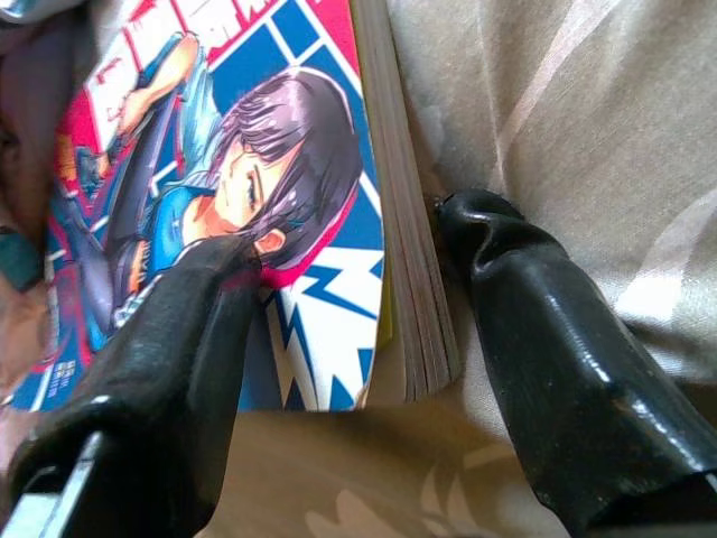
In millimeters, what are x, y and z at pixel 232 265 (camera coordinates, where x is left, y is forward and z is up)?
(22, 81, 0)

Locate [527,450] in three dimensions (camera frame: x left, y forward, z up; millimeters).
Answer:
(-27, 70, -29)

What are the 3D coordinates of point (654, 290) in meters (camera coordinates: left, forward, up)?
(-0.052, 0.076, -0.004)

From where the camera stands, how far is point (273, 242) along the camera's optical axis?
0.346ft

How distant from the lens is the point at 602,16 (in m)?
0.078

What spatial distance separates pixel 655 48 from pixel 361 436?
105mm

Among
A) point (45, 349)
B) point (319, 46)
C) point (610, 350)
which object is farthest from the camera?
point (45, 349)

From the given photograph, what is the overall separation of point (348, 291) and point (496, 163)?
0.043 m

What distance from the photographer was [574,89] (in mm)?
83

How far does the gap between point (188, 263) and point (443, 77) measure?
0.230ft

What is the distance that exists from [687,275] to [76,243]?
212 millimetres

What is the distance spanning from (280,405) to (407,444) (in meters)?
0.036

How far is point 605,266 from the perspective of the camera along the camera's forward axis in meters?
0.083

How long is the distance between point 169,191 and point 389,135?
3.19 inches

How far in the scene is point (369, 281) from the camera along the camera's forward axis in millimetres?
86

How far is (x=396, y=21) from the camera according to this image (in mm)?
110

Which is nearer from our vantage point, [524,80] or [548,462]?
[548,462]

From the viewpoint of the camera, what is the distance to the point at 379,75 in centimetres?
10.0

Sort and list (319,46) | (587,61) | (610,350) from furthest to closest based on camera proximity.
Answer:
1. (319,46)
2. (587,61)
3. (610,350)

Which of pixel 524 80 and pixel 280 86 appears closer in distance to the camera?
pixel 524 80

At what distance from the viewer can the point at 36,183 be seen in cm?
21.7

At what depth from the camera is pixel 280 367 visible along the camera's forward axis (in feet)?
0.319

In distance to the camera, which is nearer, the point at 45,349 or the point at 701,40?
the point at 701,40
